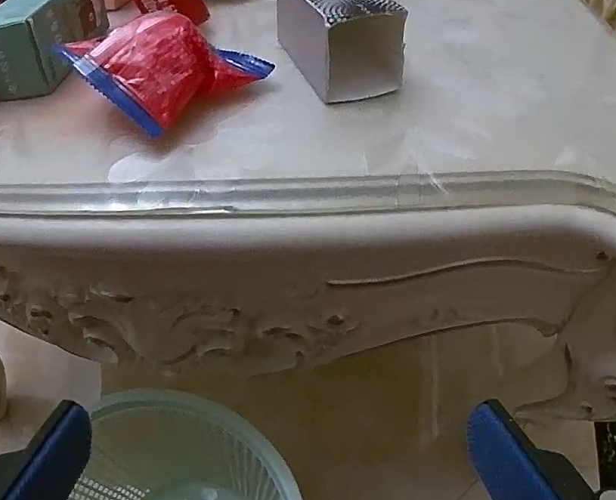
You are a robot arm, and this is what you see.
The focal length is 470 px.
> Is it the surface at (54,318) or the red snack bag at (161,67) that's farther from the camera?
The surface at (54,318).
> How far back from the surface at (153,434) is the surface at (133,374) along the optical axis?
21.6 centimeters.
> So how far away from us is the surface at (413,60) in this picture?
23.6 centimeters.
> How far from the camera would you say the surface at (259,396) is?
59.9 centimeters.
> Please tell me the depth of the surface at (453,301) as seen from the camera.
27.6 centimeters.
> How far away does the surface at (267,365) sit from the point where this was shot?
31.9 centimeters.
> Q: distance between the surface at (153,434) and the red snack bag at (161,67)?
34.9 centimeters.
